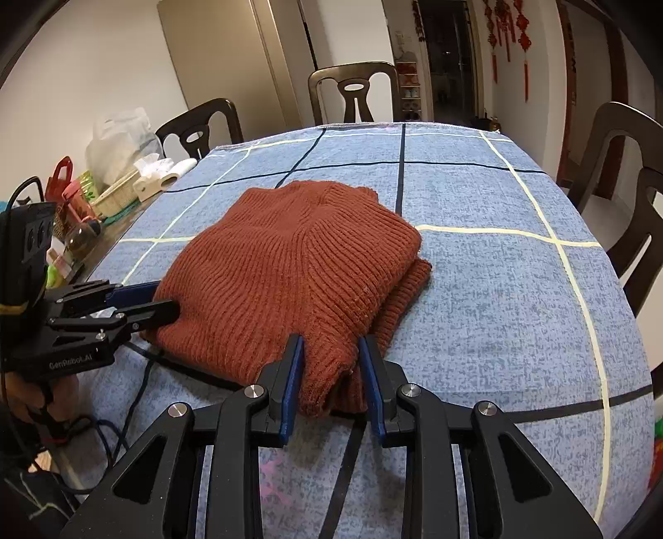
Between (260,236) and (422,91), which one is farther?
(422,91)

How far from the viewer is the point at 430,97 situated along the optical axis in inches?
95.82

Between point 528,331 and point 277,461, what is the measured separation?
0.550ft

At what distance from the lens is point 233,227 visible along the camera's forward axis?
0.217 m

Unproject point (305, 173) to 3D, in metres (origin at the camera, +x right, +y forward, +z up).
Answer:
(-0.034, 0.342, 0.149)

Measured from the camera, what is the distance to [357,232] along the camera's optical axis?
0.163 meters

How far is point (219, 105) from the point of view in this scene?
0.694 metres

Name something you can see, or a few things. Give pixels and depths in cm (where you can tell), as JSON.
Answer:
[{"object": "white plastic bag", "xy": [120, 141]}, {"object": "paper roll", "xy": [183, 167], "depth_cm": 53.3}]

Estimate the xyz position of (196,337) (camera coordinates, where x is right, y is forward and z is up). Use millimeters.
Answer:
(-81, 138, -36)

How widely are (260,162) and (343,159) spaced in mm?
173

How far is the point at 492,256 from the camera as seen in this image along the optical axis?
17.2 centimetres

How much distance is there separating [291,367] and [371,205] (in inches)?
5.51

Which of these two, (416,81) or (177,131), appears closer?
(177,131)

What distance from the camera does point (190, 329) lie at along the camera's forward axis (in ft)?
0.473

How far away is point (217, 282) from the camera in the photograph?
0.158 m

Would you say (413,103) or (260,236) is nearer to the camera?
(260,236)

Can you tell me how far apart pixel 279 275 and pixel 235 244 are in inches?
2.28

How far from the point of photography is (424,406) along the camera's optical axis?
0.068 meters
